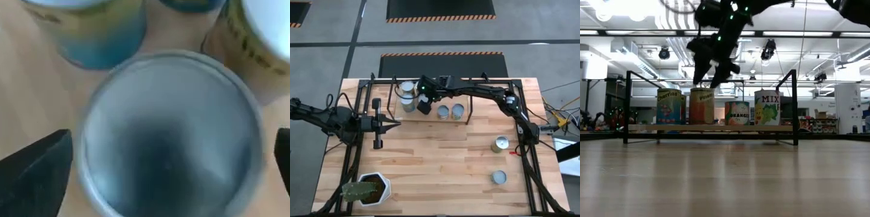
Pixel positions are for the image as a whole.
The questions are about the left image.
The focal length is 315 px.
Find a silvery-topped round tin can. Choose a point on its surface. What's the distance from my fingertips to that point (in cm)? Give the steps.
Where the fingertips would meet: pixel (185, 148), depth ≈ 10.9 cm
Silvery-topped round tin can: pixel (168, 148), depth ≈ 11.4 cm
Ahead = object depth - fingertip depth = 11.4 - 10.9 = 0.5 cm
Right of the fingertips ≈ -0.5 cm
Down from the fingertips ≈ 0.1 cm
Distance = √(ahead² + right² + down²) = √(0.5² + (-0.5)² + 0.1²) = 0.7 cm
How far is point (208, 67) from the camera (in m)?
0.12
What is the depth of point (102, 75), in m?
0.22
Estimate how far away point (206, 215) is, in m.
0.11
